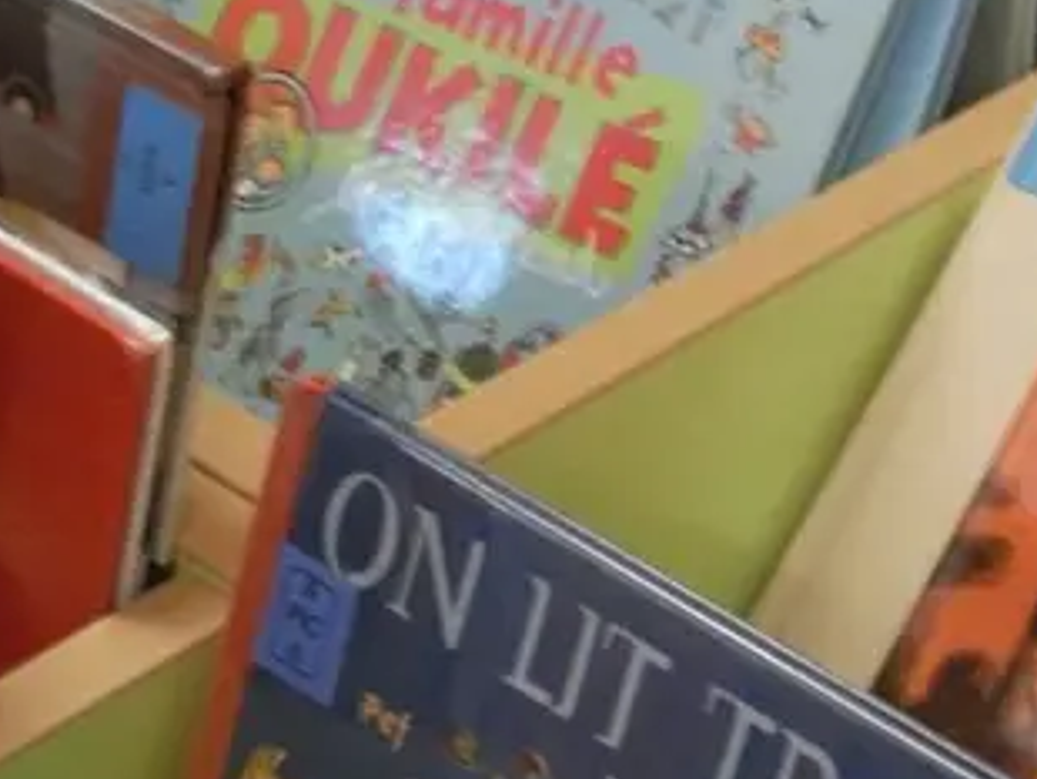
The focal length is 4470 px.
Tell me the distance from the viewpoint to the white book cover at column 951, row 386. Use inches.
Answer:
53.0
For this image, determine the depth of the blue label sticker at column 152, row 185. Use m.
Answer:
1.215
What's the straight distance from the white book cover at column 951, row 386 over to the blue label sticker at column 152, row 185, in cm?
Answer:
26.8
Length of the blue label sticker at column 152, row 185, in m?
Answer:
0.049
